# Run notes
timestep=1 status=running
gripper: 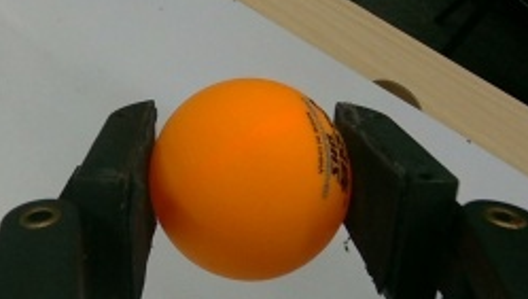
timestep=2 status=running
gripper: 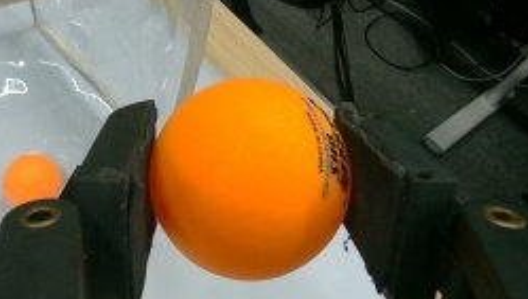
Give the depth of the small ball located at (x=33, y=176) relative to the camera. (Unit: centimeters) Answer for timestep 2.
30.3 centimeters
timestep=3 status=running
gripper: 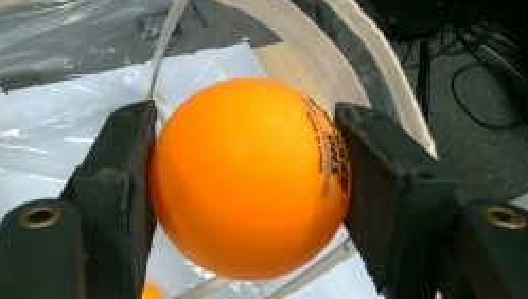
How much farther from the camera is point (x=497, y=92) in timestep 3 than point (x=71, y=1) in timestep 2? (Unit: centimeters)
118.2 centimeters
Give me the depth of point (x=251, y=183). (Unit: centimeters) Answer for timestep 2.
6.7 centimeters
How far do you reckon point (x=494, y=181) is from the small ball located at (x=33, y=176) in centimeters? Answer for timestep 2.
139.8 centimeters
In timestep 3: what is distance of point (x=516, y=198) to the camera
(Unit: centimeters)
141.0 centimeters
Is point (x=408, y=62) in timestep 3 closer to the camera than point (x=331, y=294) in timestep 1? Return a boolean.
False
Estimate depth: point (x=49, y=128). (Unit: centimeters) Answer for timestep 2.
36.5 centimeters
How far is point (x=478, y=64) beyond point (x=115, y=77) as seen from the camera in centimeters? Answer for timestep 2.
128.8 centimeters
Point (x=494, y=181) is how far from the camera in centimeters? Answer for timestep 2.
143.3 centimeters
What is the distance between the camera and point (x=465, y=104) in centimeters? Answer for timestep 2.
159.4 centimeters
